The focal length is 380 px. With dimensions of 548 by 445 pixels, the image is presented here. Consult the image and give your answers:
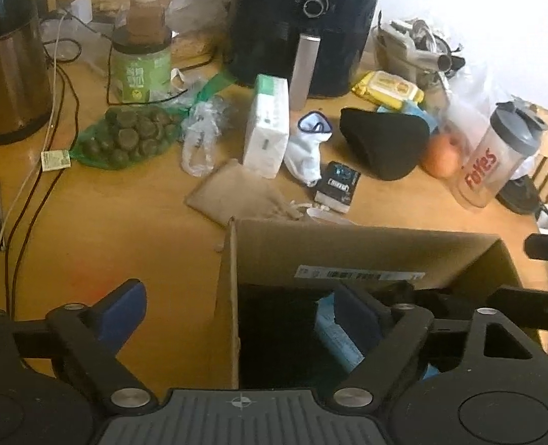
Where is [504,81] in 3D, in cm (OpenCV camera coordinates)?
(77.0, -44.2, 100.0)

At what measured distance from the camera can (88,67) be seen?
615 mm

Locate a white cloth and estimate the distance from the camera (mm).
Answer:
(307, 157), 499 mm

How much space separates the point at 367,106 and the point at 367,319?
0.655 metres

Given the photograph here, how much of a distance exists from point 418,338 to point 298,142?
17.10 inches

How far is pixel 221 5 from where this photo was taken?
70.3 cm

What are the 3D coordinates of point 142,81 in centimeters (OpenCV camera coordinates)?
(-20.4, -22.0, 53.4)

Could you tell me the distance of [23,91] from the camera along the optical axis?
1.455ft

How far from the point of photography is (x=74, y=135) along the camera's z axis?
51.1 cm

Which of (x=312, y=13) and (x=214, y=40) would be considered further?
(x=214, y=40)

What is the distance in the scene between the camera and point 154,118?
0.504 metres

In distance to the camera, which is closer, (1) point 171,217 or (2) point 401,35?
(1) point 171,217

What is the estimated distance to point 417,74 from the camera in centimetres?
68.8

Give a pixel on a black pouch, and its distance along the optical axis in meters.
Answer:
[385,141], 0.527 meters

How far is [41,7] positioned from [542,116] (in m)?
1.145

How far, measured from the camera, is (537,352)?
0.068 meters

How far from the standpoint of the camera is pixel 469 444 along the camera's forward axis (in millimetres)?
45

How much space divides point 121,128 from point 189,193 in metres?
0.135

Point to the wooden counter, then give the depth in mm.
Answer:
(123,227), 434 mm

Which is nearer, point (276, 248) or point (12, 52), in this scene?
point (276, 248)
